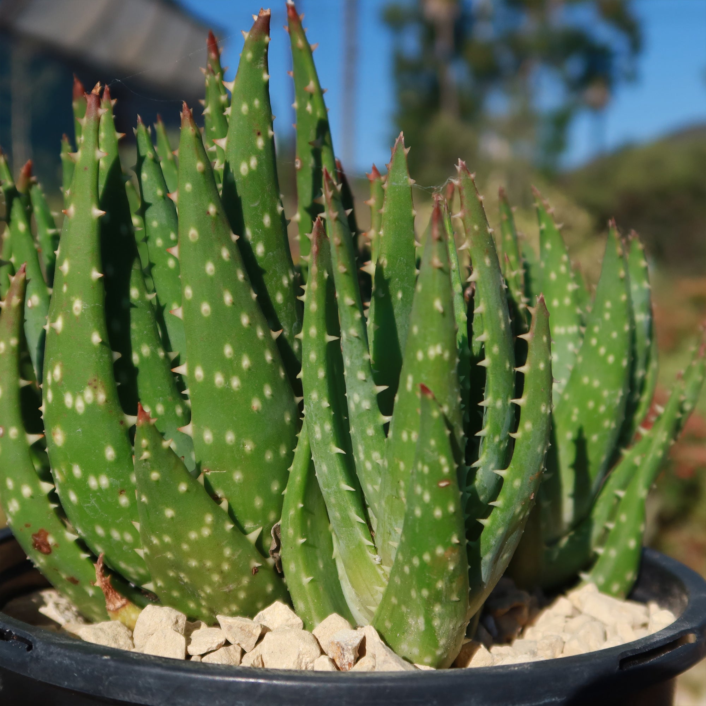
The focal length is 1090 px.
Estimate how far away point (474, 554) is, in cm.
23.3
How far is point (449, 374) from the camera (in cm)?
21.5
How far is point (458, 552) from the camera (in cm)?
21.9
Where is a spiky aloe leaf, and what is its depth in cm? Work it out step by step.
Pixel: (88, 382)
Endpoints: (88, 96), (113, 566)
Size in pixels = sqrt((113 - 88)^2 + (566 - 96)^2) = 471 px
Physical size: about 10.2 cm
Depth = focal length * physical size / size in pixels = 1090 * 10.2 / 471 = 23.6 cm
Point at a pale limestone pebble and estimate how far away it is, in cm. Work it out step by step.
Pixel: (103, 633)
Endpoints: (63, 626), (132, 639)
Size in pixels = sqrt((132 - 63)^2 + (639 - 626)^2) = 70 px
Physical size: about 1.5 cm
Depth = focal length * physical size / size in pixels = 1090 * 1.5 / 70 = 23.4 cm
